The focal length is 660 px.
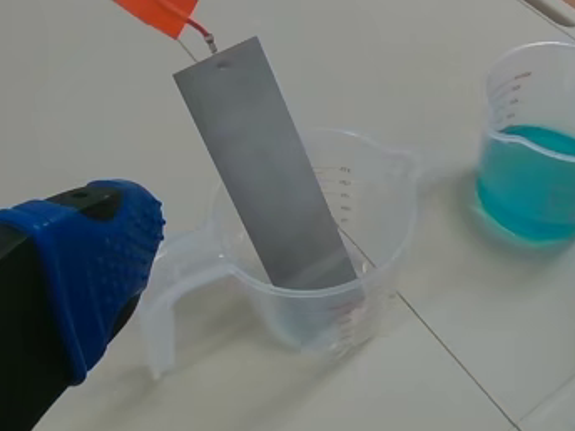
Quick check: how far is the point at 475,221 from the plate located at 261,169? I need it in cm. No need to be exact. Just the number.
15
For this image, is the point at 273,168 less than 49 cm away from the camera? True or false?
true
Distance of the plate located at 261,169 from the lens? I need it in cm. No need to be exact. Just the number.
32
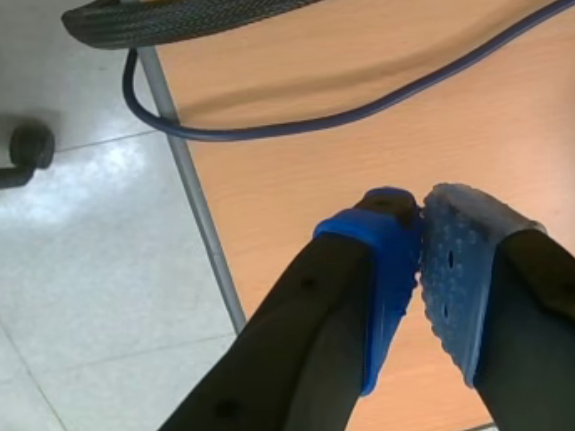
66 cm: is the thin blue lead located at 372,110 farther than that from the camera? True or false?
false
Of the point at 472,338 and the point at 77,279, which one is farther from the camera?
point at 77,279
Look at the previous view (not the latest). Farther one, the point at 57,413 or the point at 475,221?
point at 475,221
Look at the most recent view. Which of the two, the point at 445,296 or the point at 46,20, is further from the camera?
point at 46,20
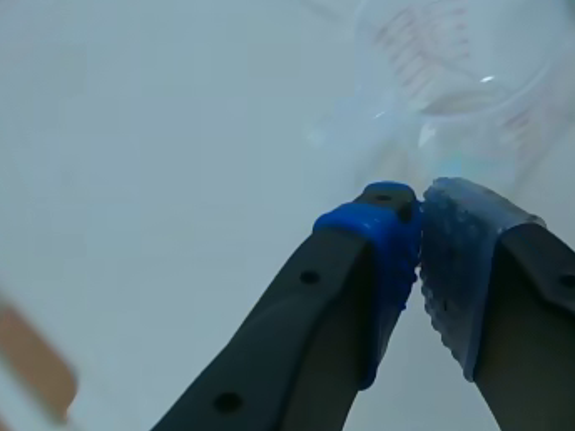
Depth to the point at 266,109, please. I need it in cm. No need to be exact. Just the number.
41
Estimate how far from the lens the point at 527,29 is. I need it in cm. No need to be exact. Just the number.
37
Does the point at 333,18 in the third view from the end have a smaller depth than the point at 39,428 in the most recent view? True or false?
false
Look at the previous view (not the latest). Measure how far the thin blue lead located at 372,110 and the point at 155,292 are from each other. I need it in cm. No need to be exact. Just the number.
109
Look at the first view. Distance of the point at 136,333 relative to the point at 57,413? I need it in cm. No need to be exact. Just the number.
5
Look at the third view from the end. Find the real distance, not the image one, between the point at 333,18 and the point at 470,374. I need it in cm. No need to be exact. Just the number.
31
